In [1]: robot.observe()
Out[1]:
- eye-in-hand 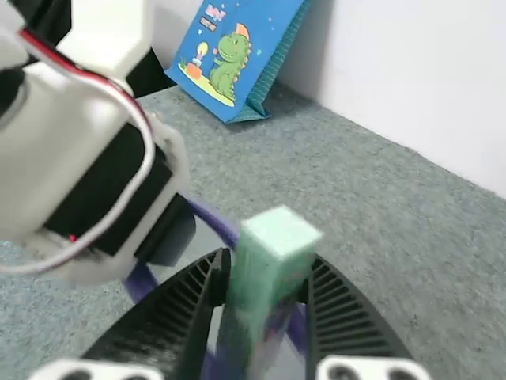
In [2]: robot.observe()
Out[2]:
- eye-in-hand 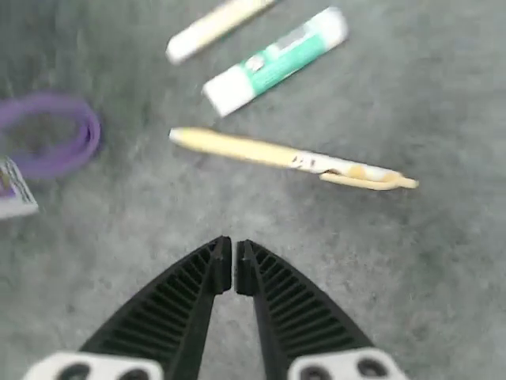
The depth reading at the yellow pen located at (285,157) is 8.3 inches.
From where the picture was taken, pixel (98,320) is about 8.1 inches away.
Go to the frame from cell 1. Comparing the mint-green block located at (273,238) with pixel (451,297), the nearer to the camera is the mint-green block located at (273,238).
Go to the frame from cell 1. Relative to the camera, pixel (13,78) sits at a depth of 3.3 inches.
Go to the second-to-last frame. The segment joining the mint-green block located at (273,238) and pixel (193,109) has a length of 20.3 inches.
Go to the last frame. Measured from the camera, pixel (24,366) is 7.9 inches away.
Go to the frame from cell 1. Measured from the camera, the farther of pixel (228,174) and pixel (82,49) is pixel (228,174).
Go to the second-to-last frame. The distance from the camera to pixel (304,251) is 4.1 inches.
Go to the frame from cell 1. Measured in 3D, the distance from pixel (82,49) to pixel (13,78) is 1.1 inches.
